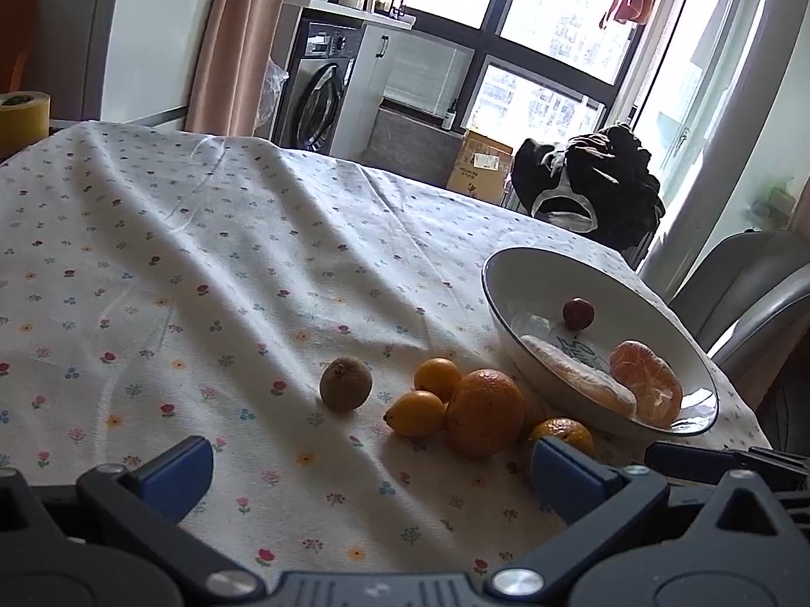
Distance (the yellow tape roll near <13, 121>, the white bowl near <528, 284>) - 19 in
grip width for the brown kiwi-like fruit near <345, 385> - 1 in
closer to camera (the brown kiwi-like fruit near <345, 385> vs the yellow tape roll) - the brown kiwi-like fruit
